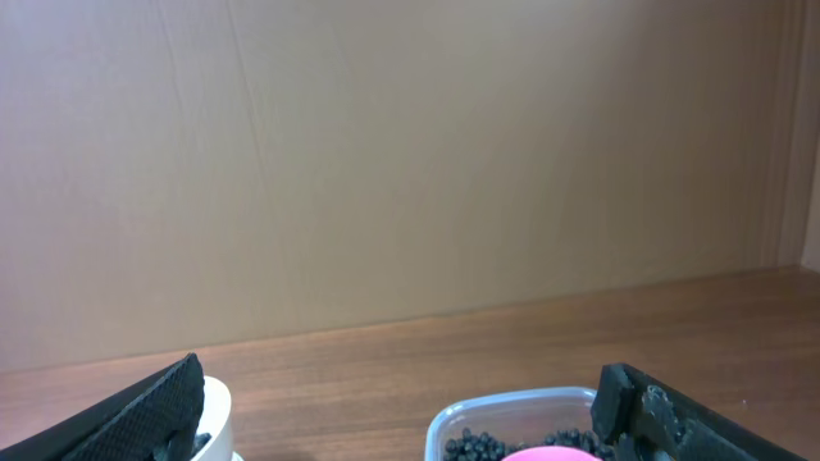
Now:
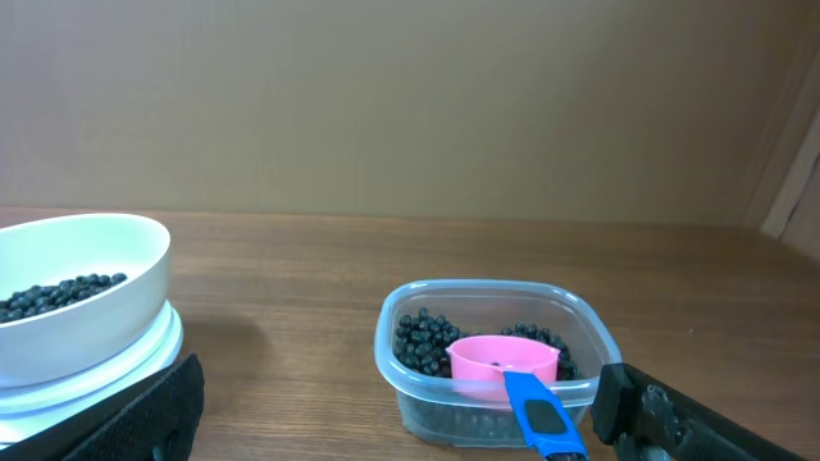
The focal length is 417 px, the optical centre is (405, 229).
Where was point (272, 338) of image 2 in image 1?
out of view
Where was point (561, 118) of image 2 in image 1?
[566, 199]
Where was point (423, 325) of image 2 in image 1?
[468, 447]
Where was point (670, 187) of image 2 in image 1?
[692, 241]
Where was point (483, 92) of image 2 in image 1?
[488, 191]
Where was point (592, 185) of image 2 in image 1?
[612, 253]
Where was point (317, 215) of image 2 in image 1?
[356, 327]
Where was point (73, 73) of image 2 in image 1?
[133, 241]
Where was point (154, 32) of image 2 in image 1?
[195, 196]
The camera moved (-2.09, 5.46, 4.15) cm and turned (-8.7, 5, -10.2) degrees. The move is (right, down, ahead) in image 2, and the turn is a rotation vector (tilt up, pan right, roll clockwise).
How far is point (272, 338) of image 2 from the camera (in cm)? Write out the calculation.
Same point in image 1: out of view, so can't triangulate
Depth by eye: about 38.1 cm
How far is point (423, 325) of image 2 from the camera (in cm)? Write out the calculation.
Same point in image 1: (468, 447)
Lens distortion: small
With the camera's turn undone = (468, 447) rotated by (8.7, -5, 10.2) degrees = (397, 375)
Parallax in y = 375 - 325 = 50 px
Pixels from centre = 375 - 229 = 146 px
Depth = (focal length * move down - pixels from centre * move ahead) / parallax = (417 * 5.46 - 146 * 4.15) / 50 = (2276.82 - 605.9) / 50 = 1670.92 / 50 = 33.4 cm
